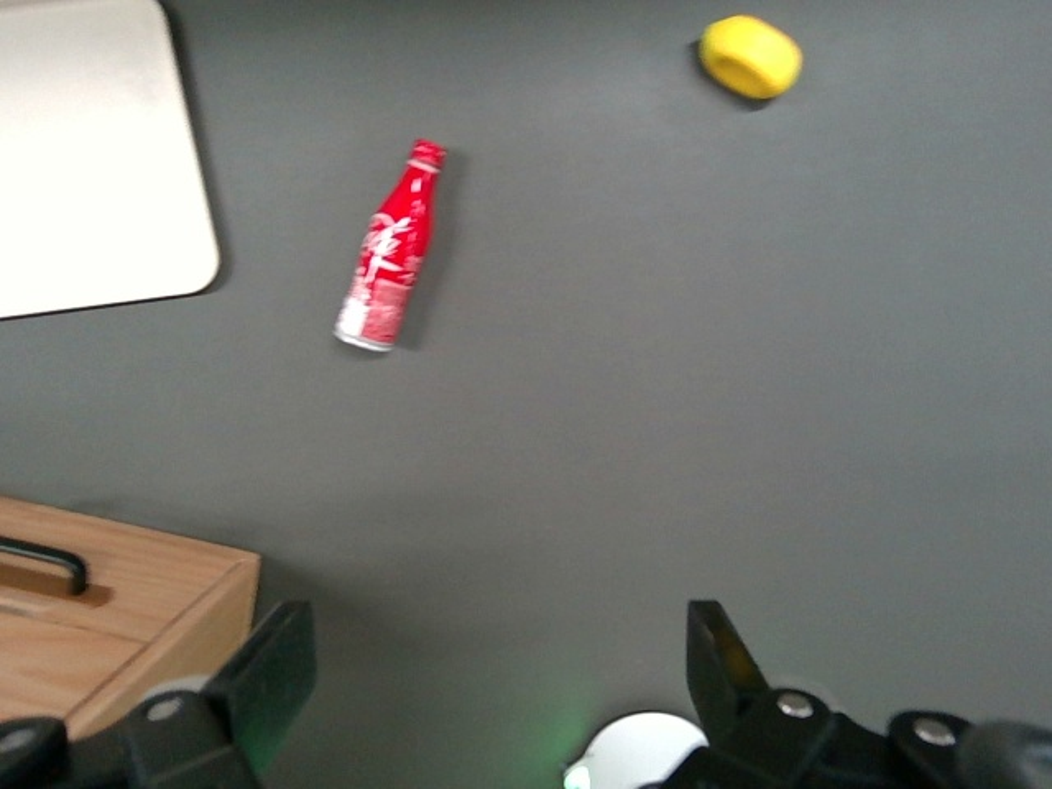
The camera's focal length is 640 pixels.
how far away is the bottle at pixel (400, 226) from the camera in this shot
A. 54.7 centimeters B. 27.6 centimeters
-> A.
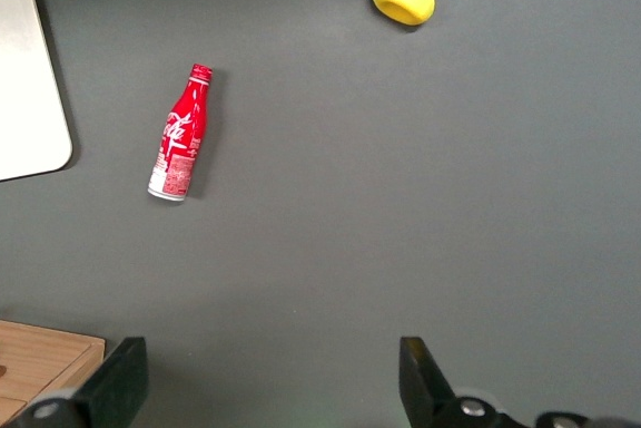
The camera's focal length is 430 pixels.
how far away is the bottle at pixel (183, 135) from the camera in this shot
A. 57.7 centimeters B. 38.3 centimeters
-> A.
